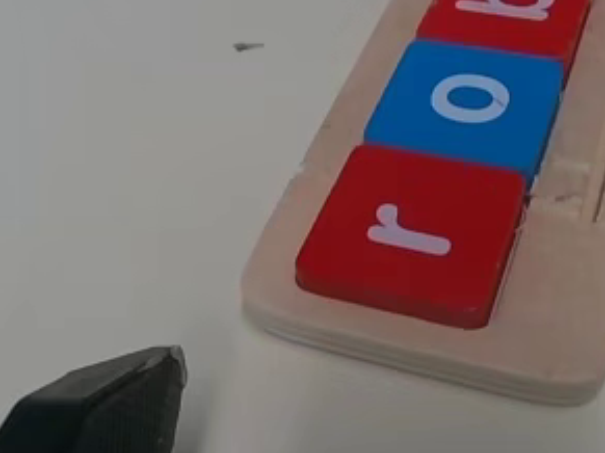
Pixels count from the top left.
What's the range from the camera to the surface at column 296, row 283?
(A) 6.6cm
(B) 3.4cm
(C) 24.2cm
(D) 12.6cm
(D)
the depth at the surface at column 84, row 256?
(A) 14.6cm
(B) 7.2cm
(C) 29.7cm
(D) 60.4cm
(A)
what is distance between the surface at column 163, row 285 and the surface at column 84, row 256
1.7cm
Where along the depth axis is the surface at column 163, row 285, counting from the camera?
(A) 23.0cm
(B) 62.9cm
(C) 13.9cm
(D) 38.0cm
(C)
